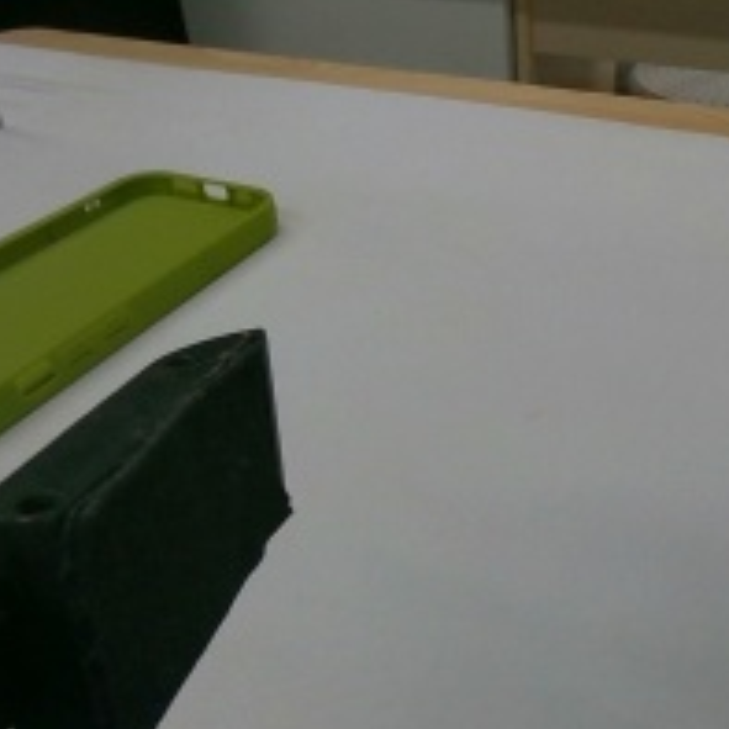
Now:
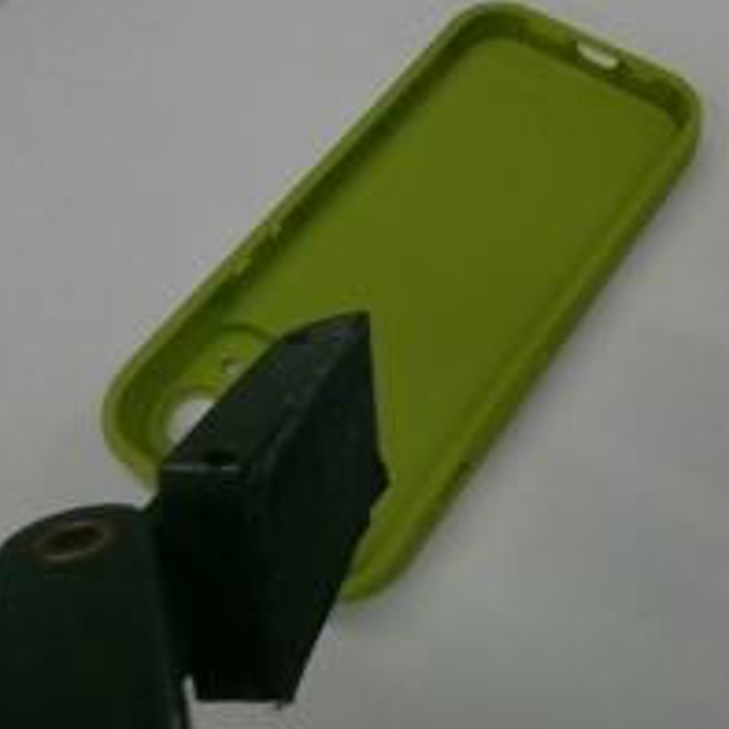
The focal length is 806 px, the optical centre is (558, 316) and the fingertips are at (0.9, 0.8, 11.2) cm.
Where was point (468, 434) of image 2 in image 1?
[54, 352]
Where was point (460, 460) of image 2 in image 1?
[49, 371]
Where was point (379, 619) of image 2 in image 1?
out of view
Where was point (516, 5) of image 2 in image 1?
[166, 171]
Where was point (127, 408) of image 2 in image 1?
out of view
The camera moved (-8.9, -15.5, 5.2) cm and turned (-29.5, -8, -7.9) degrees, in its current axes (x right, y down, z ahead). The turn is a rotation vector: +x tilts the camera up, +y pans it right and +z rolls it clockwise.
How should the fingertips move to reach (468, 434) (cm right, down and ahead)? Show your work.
In image 1: (54, 352)
Lens distortion: small
With the camera's turn undone = (54, 352) rotated by (29.5, 8, 7.9) degrees = (174, -149)
Disparity in y = -149 − 434 = -583 px
Pixels from centre = -149 − 316 = -465 px
Depth = (focal length × move down − pixels from centre × move ahead) ÷ disparity = (806 × (-15.5) − (-465) × 5.2) ÷ (-583) = (-12493 − (-2418)) ÷ (-583) = -10075 ÷ (-583) = 17.3 cm
Right of the camera = (x − centre x) × depth ÷ focal length = (468 − 558) × 17.3 ÷ 806 = -1.9 cm
Down from the camera = (y − centre y) × depth ÷ focal length = (434 − 316) × 17.3 ÷ 806 = 2.5 cm
From the fingertips = (right, down, depth) − fingertips = (-1.9, 2.5, 17.3) − (0.9, 0.8, 11.2) = (-2.8, 1.7, 6.1) cm
Between the fingers? no
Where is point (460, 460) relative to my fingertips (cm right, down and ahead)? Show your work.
In image 1: (49, 371)
Lens distortion: small
With the camera's turn undone = (49, 371) rotated by (29.5, 8, 7.9) degrees = (172, -127)
Disparity in y = -127 − 460 = -587 px
Pixels from centre = -127 − 316 = -443 px
Depth = (focal length × move down − pixels from centre × move ahead) ÷ disparity = (806 × (-15.5) − (-443) × 5.2) ÷ (-587) = (-12493 − (-2303.6)) ÷ (-587) = -10189.4 ÷ (-587) = 17.4 cm
Right of the camera = (x − centre x) × depth ÷ focal length = (460 − 558) × 17.4 ÷ 806 = -2.1 cm
Down from the camera = (y − centre y) × depth ÷ focal length = (460 − 316) × 17.4 ÷ 806 = 3.1 cm
From the fingertips = (right, down, depth) − fingertips = (-2.1, 3.1, 17.4) − (0.9, 0.8, 11.2) = (-3.0, 2.3, 6.2) cm
Between the fingers? no
